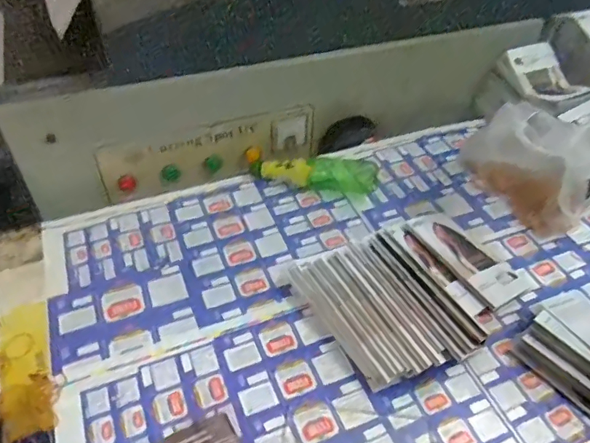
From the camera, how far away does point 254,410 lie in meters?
0.563

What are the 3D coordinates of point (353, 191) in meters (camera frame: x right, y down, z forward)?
(0.100, -0.051, 0.829)

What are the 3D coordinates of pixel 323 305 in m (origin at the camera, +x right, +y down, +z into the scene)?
(0.037, 0.108, 0.622)

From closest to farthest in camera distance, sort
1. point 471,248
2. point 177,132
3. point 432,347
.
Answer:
point 432,347, point 471,248, point 177,132

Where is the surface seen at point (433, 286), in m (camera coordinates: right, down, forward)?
(0.167, 0.079, 0.582)

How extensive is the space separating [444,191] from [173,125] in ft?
1.586

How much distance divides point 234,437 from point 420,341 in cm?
23.6

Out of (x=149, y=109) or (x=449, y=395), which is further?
(x=149, y=109)

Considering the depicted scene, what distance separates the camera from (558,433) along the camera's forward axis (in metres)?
0.564

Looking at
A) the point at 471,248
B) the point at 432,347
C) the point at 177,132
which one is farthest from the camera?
the point at 177,132

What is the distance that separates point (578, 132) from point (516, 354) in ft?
1.022

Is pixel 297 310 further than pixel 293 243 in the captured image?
No

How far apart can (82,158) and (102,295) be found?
0.254 m

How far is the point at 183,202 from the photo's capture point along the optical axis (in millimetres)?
805

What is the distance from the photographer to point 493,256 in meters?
0.741

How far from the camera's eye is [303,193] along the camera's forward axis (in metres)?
0.821

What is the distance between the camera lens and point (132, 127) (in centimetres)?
80.1

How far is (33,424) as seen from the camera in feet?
1.766

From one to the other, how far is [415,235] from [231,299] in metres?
0.288

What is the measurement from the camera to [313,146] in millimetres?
939

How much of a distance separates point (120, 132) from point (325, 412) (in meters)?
0.547

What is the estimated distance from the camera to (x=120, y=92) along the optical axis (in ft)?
2.526
